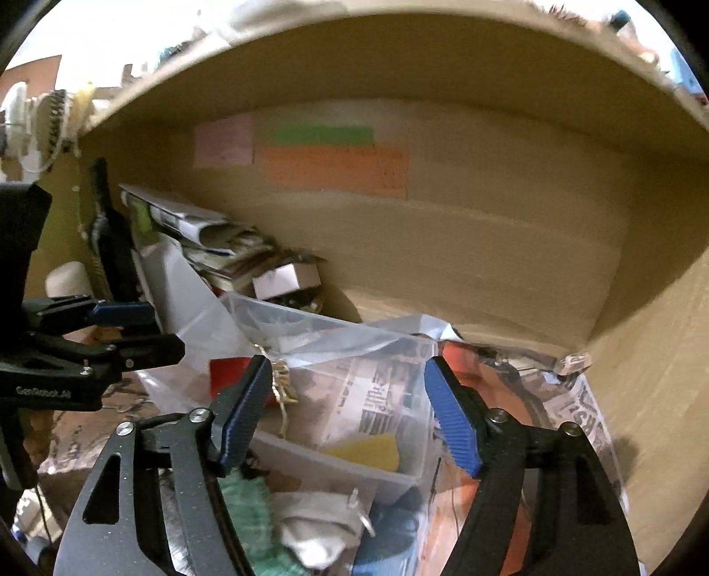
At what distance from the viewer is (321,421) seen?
26.1 cm

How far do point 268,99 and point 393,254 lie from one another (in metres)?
0.274

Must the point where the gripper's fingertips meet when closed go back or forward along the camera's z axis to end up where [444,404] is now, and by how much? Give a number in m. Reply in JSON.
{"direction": "back", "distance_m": 0.038}

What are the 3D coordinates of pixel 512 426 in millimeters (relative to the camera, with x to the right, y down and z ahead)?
(51, 41, 66)

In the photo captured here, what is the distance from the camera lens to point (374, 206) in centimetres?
34.0

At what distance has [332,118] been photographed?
0.994 ft

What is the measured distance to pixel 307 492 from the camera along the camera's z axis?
165mm

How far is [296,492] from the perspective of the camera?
166 mm

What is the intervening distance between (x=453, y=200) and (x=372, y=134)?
0.129 metres

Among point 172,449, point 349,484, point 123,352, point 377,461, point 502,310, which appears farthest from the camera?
point 502,310

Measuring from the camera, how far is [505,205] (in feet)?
0.902

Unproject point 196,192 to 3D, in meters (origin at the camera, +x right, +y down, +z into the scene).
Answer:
(-0.281, -0.190, 0.433)

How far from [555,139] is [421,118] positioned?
6.55 inches

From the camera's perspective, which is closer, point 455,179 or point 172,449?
point 172,449

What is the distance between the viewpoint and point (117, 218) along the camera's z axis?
10.15 inches

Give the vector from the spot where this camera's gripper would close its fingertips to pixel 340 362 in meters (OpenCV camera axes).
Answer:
(-0.010, 0.050, 0.207)

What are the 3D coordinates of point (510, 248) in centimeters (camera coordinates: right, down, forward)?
(20.3, -5.6, 29.4)

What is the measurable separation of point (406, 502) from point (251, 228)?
42.2cm

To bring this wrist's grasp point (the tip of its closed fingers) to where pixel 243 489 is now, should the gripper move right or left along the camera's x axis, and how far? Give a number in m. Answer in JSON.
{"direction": "left", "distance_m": 0.066}

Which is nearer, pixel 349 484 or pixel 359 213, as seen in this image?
pixel 349 484

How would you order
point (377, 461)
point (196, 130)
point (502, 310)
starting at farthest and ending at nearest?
point (196, 130)
point (502, 310)
point (377, 461)

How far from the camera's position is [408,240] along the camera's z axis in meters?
0.343

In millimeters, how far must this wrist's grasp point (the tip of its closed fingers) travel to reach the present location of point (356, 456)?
116

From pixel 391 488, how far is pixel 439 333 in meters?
0.251

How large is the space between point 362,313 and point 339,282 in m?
0.059

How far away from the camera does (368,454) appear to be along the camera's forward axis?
0.641 ft

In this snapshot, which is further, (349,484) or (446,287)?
(446,287)
